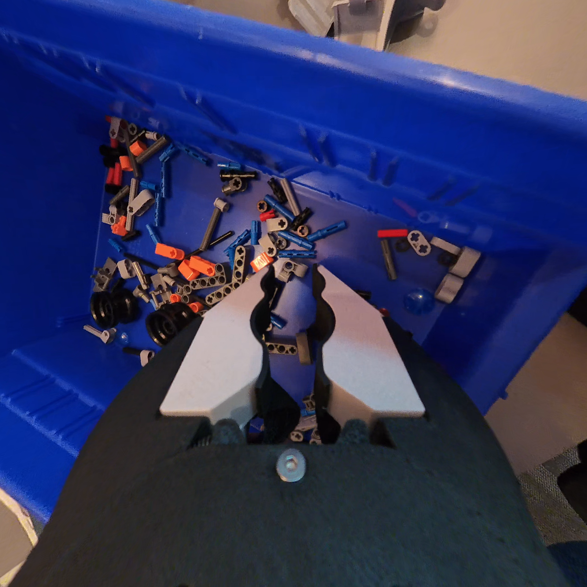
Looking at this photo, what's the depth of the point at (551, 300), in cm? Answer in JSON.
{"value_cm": 9}
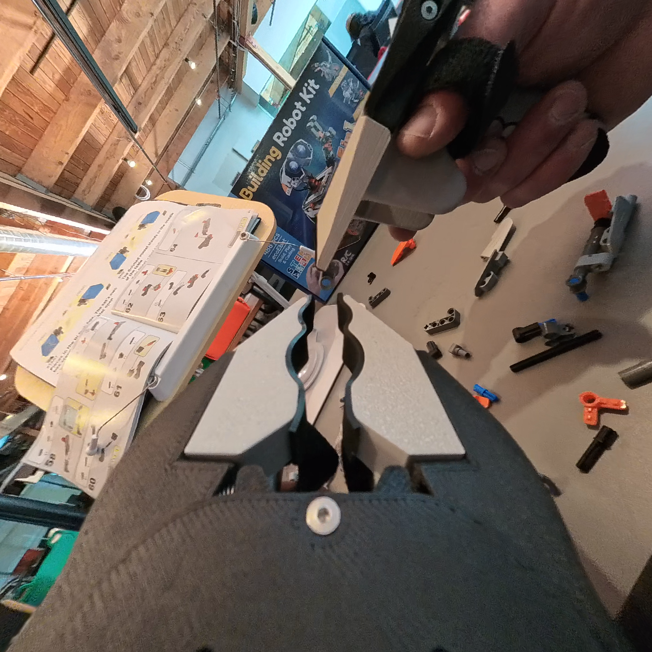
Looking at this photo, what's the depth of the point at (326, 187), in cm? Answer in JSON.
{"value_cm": 44}
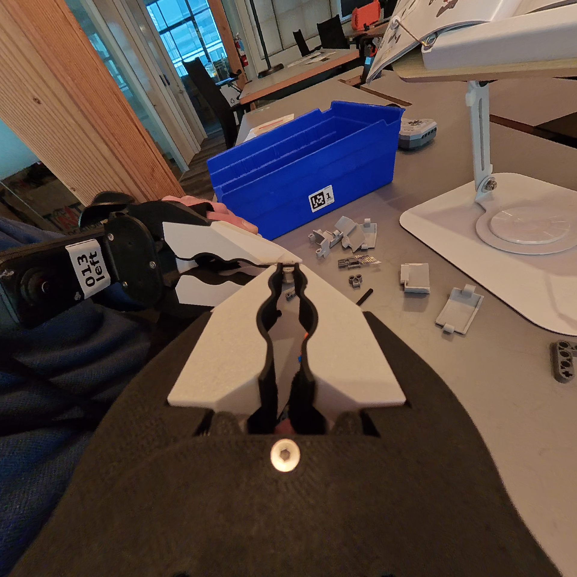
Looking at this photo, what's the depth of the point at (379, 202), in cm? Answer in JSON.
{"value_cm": 38}
